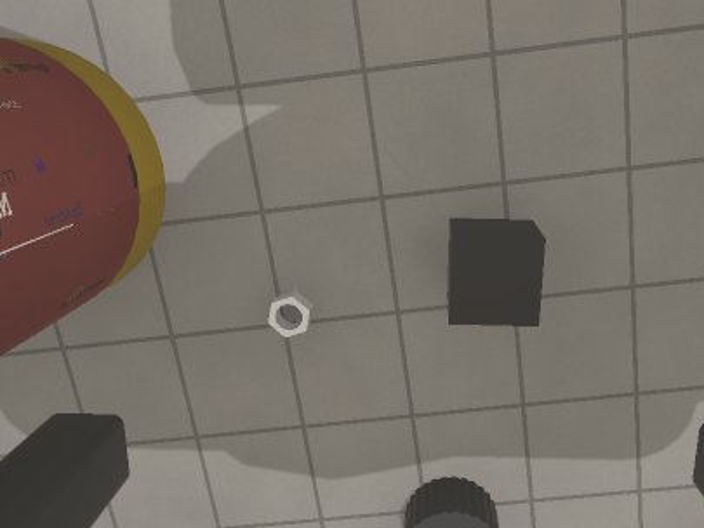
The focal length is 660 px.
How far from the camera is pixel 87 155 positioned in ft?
0.43

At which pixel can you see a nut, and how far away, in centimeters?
[285,325], 17.0 centimeters

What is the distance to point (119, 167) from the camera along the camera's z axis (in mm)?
144

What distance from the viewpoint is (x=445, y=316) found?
16.7 cm

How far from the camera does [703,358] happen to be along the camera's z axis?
0.531 feet

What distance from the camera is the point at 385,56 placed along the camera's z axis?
0.15m

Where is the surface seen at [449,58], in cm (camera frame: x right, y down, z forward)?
(2.2, -4.7, 15.1)

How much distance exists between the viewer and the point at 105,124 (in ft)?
0.47

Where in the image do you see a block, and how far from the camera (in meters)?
(494,271), 0.142 meters

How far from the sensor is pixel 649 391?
166 millimetres

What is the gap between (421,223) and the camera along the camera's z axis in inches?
6.36

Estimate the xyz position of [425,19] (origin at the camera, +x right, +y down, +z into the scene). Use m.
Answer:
(0.017, -0.055, 0.149)
